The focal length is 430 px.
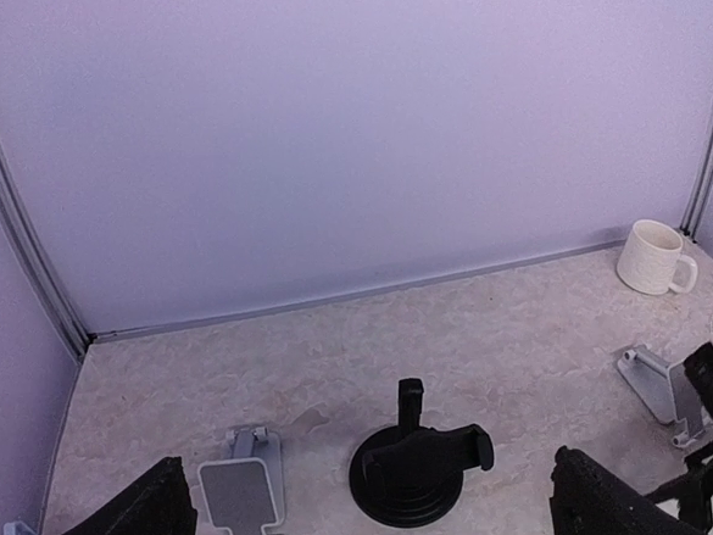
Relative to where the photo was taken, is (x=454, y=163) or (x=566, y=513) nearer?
(x=566, y=513)

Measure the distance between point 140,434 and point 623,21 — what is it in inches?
34.01

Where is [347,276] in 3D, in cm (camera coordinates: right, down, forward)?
(-1.3, 1.3, 64.7)

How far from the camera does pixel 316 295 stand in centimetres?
65.3

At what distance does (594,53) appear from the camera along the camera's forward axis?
50.5cm

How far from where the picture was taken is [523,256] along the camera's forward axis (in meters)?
0.694

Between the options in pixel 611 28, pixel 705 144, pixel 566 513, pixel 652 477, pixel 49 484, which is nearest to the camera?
pixel 566 513

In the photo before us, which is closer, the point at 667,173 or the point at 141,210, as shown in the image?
the point at 141,210

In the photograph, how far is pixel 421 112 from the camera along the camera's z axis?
0.522 meters

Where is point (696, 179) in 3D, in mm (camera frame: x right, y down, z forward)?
(700, -183, 682)

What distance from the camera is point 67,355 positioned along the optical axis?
22.54 inches

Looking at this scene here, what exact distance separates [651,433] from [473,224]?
391mm

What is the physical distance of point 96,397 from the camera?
0.488m

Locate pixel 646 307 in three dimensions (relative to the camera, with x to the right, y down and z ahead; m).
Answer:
(0.440, 0.061, 0.551)

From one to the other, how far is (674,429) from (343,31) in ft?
1.988

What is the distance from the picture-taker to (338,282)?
2.132 feet

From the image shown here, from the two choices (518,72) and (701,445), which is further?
(518,72)

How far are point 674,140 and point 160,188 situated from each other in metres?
0.853

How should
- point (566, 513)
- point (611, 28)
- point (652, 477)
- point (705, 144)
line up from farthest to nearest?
point (705, 144)
point (611, 28)
point (652, 477)
point (566, 513)

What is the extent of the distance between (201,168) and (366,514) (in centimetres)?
43.6

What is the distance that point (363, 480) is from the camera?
385mm

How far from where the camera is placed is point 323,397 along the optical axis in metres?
0.484
